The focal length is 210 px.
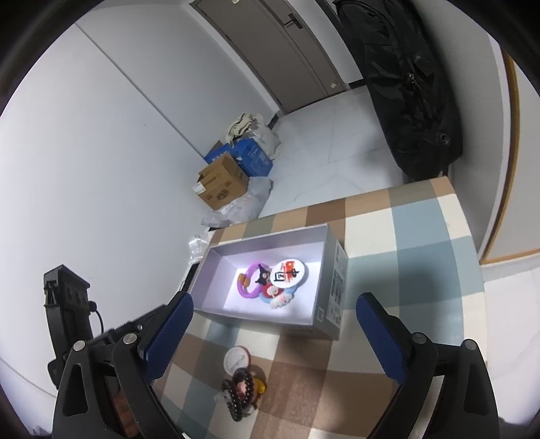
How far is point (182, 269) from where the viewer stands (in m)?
1.108

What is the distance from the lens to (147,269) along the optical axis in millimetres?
936

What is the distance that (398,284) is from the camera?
17.4 centimetres

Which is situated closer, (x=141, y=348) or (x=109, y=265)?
(x=141, y=348)

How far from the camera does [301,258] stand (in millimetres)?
252

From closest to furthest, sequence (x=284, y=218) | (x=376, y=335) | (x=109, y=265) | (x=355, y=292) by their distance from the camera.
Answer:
(x=376, y=335) → (x=355, y=292) → (x=284, y=218) → (x=109, y=265)

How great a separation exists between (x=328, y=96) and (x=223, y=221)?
191.4cm

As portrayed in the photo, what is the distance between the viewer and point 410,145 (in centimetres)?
31.8

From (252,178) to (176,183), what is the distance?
18.84 inches

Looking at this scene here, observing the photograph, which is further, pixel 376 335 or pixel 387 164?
pixel 387 164

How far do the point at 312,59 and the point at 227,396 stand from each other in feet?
8.344

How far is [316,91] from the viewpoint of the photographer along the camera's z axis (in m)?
1.936

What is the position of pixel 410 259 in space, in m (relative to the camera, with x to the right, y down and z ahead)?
(0.138, 0.025, 0.180)

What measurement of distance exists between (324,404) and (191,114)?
166.9 centimetres

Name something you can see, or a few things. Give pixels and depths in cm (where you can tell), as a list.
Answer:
- white round badge (237, 359): 21.9 cm
- dark beaded bracelet (240, 393)
- shallow grey box (333, 280): 18.3 cm
- purple bangle (249, 280)
- table (421, 243): 18.0 cm

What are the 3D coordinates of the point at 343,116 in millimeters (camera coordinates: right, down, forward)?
(551, -969, 1443)

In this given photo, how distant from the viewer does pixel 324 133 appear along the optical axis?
4.615 ft

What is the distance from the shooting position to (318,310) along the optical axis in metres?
0.150
